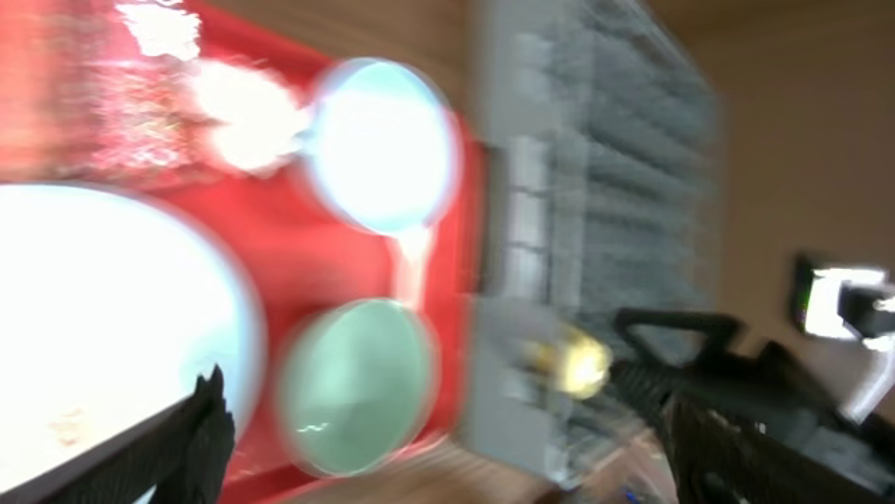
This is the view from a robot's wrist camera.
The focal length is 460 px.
### For my lab report, what is the width of the green bowl, in millimeters? Roughly is fine. Number only.
113

